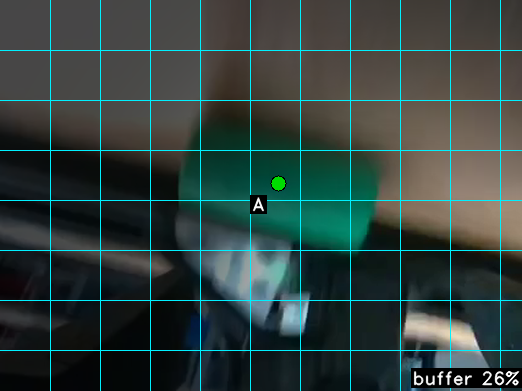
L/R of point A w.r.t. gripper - Left.
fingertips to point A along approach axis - 1.0 in.
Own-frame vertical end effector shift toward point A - Up.
